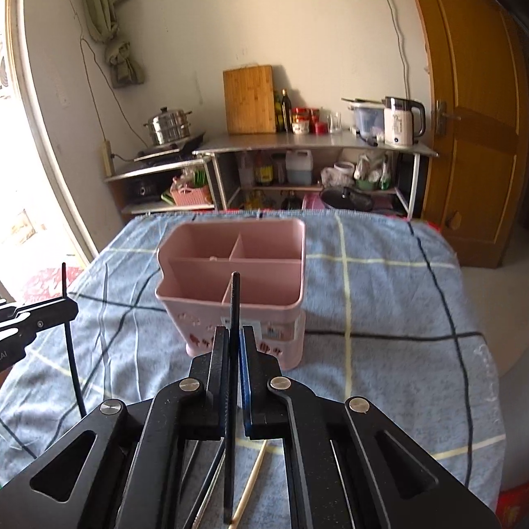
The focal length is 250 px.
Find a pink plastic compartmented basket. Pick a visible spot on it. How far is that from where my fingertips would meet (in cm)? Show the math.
Where the fingertips would meet: at (233, 340), depth ≈ 12.9 cm
Pink plastic compartmented basket: at (195, 244), depth ≈ 30.2 cm
Ahead = object depth − fingertip depth = 30.2 − 12.9 = 17.3 cm
Right of the fingertips ≈ -4.5 cm
Down from the fingertips ≈ -6.8 cm
Straight-line distance = √(ahead² + right² + down²) = √(17.3² + (-4.5)² + (-6.8)²) = 19.1 cm
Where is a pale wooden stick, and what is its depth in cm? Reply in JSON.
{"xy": [263, 450], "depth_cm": 20.4}
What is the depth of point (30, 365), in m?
0.325
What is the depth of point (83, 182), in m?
1.249
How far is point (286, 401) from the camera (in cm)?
6.4
